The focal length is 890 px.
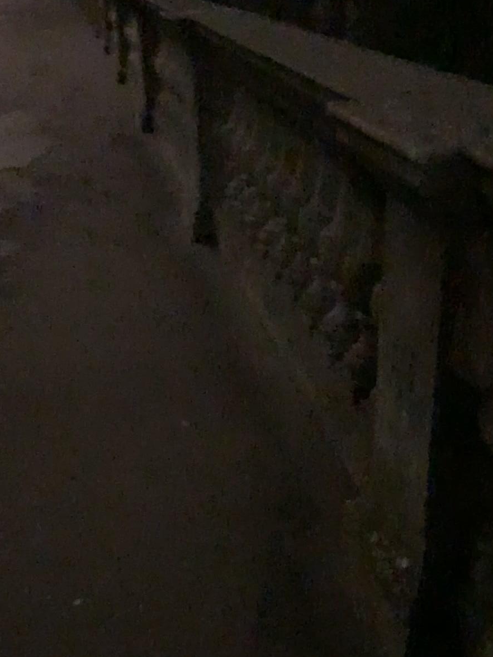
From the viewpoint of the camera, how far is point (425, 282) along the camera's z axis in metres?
1.64

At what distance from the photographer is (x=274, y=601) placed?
2.05 meters

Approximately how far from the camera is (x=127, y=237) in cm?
495

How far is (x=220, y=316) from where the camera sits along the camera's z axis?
373 cm

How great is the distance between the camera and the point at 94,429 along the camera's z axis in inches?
113

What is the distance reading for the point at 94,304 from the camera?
3.96m

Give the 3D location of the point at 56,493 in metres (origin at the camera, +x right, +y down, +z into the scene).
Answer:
(-0.54, 0.47, 2.52)

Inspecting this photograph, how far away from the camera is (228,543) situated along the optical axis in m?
2.27

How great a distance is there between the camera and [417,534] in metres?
1.85

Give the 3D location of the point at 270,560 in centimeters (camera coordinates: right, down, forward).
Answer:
(6, 58, 220)

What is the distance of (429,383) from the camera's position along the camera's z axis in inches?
66.5

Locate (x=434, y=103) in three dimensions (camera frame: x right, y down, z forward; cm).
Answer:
(39, -47, 191)

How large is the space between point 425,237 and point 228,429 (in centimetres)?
137

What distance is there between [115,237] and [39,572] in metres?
3.03

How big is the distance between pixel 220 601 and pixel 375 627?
37 cm

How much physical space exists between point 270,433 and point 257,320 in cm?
90
